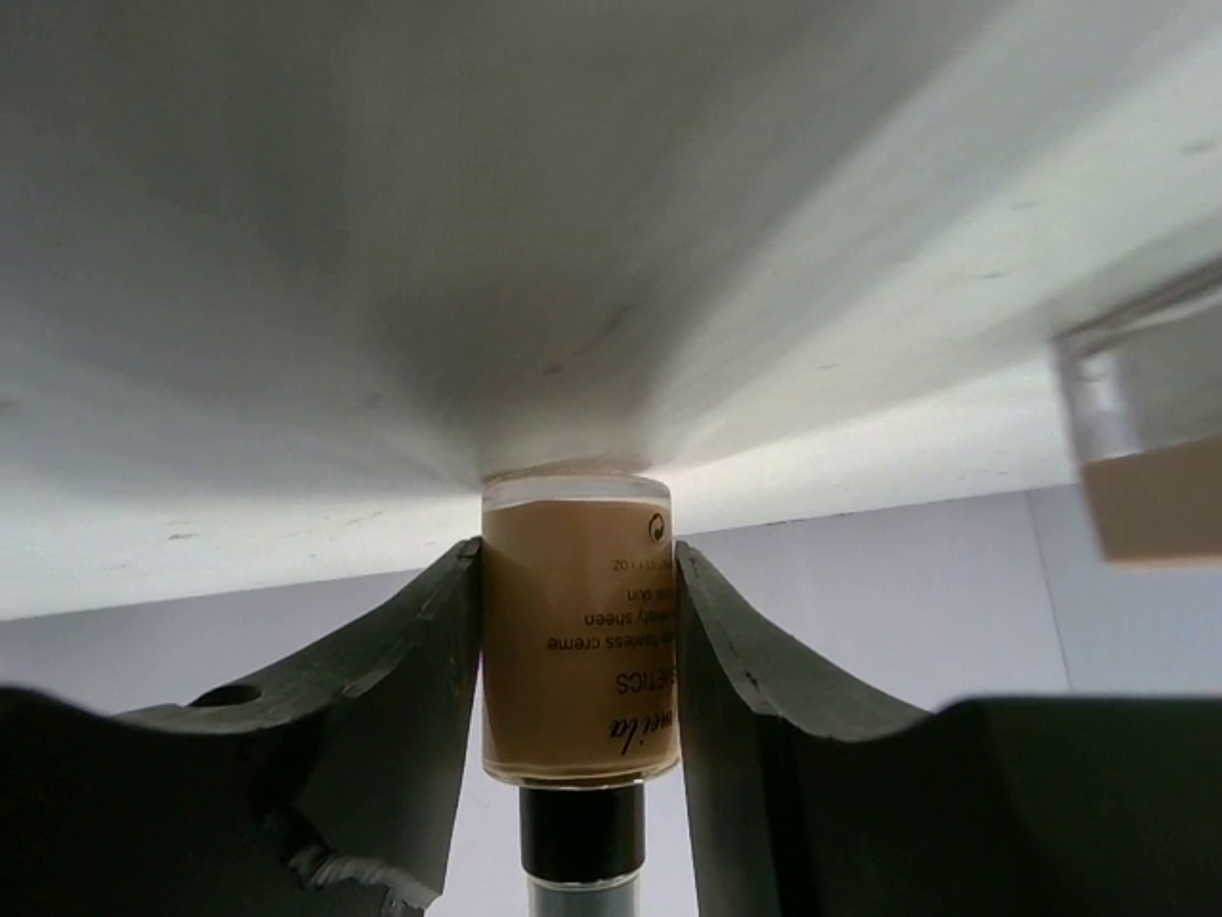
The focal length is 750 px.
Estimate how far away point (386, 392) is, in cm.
8.3
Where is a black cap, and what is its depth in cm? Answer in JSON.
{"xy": [583, 835], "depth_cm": 11.8}
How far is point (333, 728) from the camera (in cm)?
6.2
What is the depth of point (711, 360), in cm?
8.7
